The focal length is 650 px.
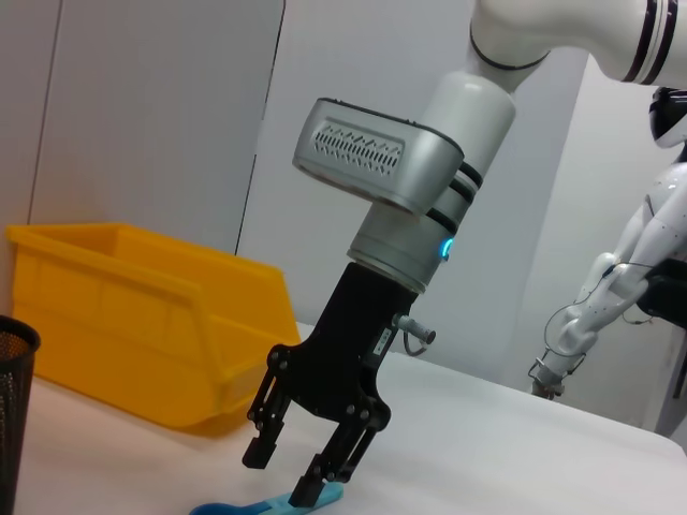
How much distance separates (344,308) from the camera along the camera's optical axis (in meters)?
0.414

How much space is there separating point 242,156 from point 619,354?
1.930m

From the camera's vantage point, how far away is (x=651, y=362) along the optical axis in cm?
230.6

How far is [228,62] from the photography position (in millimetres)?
790

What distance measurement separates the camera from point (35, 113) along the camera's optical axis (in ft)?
1.740

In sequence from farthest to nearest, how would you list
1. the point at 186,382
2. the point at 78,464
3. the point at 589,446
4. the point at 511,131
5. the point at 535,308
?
the point at 535,308 → the point at 511,131 → the point at 589,446 → the point at 186,382 → the point at 78,464

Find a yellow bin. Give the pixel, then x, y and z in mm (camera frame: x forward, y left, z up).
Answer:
(141, 323), at (495, 147, -47)

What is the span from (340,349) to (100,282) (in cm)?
20.9

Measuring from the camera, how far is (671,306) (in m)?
1.870

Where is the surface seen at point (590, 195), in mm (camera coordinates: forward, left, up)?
(2385, -920, 236)

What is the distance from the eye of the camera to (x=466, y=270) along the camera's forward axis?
855 millimetres

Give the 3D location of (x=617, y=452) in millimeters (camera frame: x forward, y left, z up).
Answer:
(674, -287, -196)

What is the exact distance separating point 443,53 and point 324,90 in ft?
0.539

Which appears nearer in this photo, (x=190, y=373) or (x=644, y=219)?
(x=190, y=373)

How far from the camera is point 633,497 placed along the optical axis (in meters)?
0.576

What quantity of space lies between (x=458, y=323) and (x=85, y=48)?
0.548 metres

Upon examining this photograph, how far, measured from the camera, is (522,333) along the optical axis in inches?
98.74

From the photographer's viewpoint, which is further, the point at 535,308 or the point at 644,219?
the point at 535,308
